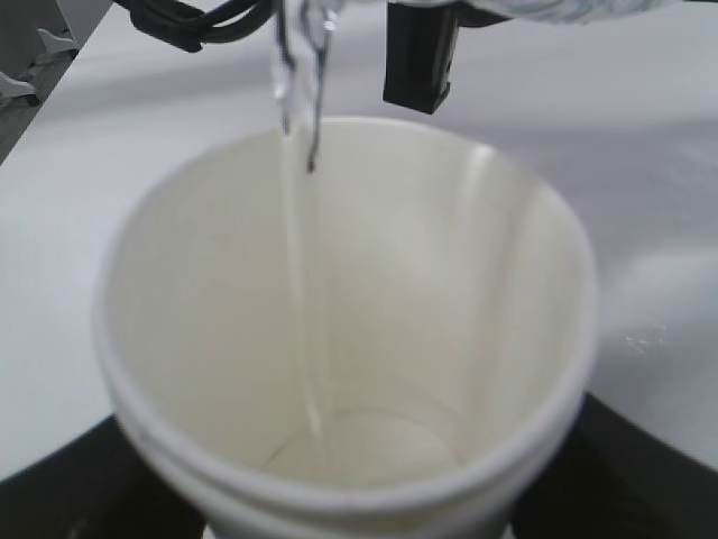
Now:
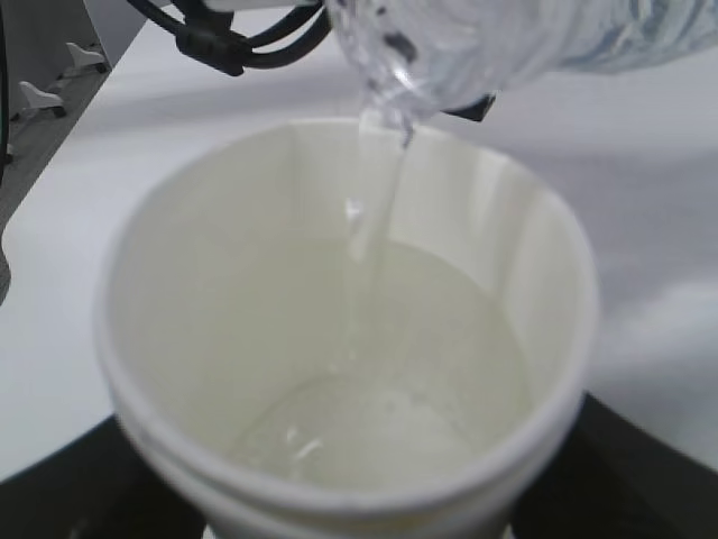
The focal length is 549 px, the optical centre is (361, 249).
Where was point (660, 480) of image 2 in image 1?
on the gripper
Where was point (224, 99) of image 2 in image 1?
[188, 80]
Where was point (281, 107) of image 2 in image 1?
[245, 86]
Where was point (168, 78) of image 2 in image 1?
[131, 59]
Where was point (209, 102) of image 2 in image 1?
[172, 83]
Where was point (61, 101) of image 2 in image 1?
[33, 89]
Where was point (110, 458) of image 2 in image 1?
on the gripper
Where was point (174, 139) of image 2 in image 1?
[136, 122]
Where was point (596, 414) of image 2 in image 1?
on the gripper
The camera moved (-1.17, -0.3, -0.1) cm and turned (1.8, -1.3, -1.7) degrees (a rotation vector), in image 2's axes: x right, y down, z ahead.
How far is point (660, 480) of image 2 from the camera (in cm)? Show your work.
In image 1: it moves with the camera, so can't triangulate
Estimated depth ≈ 6.7 cm
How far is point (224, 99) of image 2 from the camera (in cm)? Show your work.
In image 1: (188, 80)
Lens distortion: small
With the camera's turn undone = (188, 80) rotated by (-1.8, 1.3, 1.7) degrees = (208, 95)
Parallax in x = 208 - 224 = -16 px
Pixels from centre = 208 - 361 = -153 px
Depth = (focal length × move right - pixels from centre × move ahead) / parallax = (549 × (-1.17) - (-153) × (-0.1)) / (-16) = (-642.33 - 15.3) / (-16) = -657.63 / (-16) = 41.1 cm
